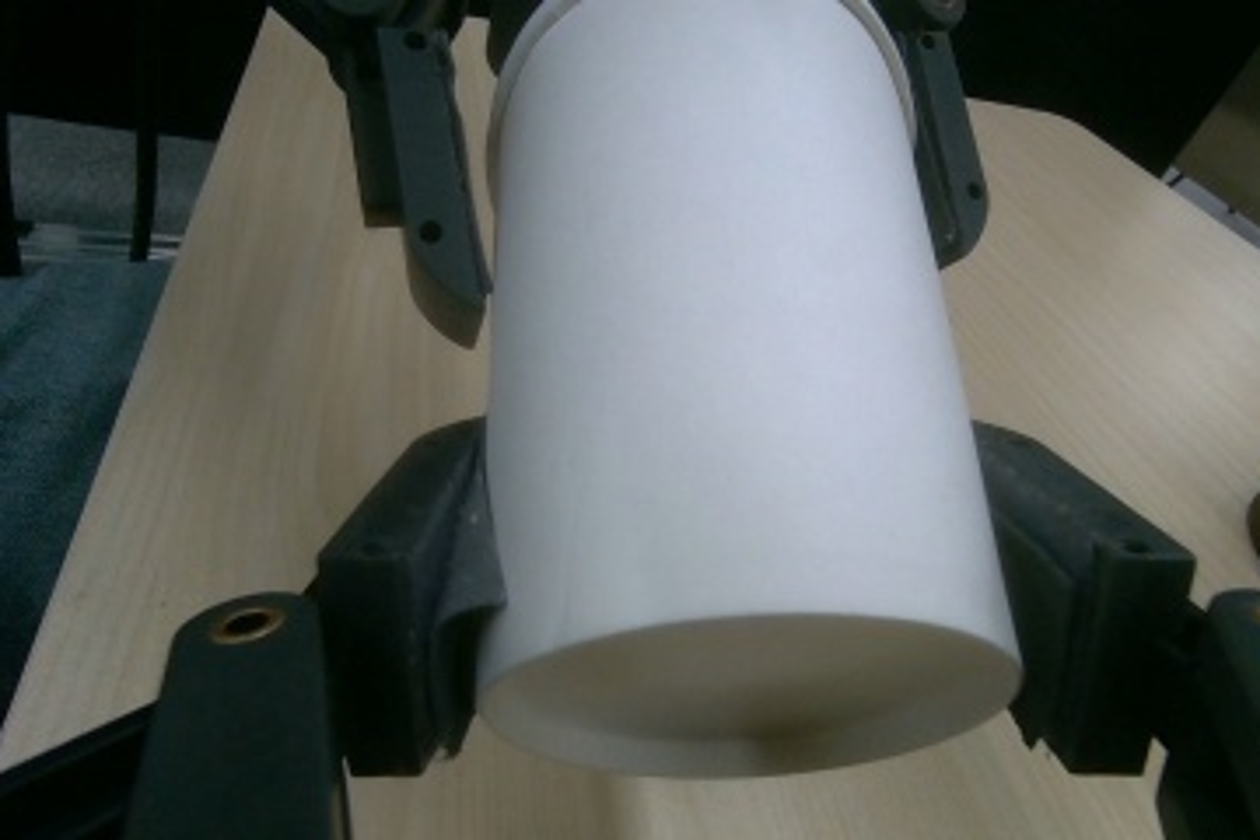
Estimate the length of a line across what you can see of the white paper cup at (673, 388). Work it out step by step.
Physical size ≈ 4.7 cm
Endpoints: (491, 388), (960, 388)
Size in pixels = 960 − 491 = 469 px
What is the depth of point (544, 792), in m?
0.15
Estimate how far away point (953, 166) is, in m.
0.13
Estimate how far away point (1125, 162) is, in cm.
55.9
